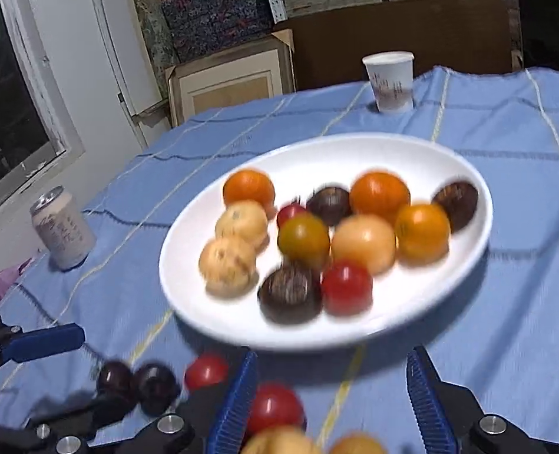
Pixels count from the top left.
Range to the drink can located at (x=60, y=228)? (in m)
0.376 meters

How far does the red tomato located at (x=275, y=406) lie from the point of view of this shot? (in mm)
159 millimeters

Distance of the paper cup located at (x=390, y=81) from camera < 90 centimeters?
Yes

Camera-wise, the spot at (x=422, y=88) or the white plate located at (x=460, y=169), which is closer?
The white plate located at (x=460, y=169)

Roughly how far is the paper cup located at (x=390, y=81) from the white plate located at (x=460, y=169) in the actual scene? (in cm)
25.1 centimeters

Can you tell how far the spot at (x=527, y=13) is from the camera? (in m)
0.824 meters

